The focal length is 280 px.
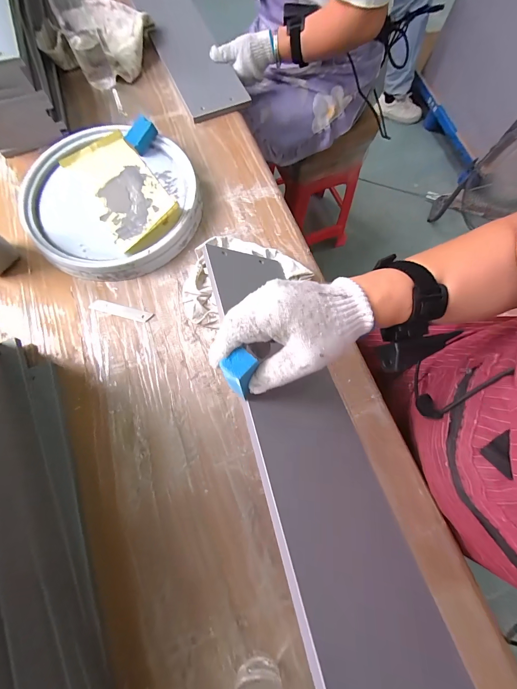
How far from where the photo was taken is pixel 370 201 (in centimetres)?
153.8

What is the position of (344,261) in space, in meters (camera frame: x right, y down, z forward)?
(0.429, -0.412, 1.407)

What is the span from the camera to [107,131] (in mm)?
525

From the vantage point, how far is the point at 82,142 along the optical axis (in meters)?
0.521

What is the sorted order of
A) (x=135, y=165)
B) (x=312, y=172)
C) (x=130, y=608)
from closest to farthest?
1. (x=130, y=608)
2. (x=135, y=165)
3. (x=312, y=172)

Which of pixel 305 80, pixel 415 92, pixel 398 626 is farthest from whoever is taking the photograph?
pixel 415 92

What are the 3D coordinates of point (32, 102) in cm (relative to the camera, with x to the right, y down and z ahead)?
(-39.3, -42.1, 49.2)

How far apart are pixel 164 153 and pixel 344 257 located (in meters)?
1.070

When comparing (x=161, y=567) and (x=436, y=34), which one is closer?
(x=161, y=567)

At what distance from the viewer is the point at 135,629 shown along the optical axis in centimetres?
34.2

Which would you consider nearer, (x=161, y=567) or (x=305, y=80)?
(x=161, y=567)

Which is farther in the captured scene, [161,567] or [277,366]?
[161,567]

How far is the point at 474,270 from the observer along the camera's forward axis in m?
0.256

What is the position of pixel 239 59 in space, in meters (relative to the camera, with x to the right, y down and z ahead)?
(-0.041, -0.615, 0.611)

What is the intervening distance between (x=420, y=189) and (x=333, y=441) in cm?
178.2

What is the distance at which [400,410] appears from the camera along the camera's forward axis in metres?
0.473

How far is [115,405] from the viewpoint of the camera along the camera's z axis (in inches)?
16.71

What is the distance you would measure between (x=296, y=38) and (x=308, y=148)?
0.222 metres

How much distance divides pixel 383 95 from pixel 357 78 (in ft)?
4.575

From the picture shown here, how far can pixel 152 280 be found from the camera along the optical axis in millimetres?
477

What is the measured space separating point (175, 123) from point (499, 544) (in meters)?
0.835

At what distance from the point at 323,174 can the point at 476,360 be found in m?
0.916

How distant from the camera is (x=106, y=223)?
48.5cm
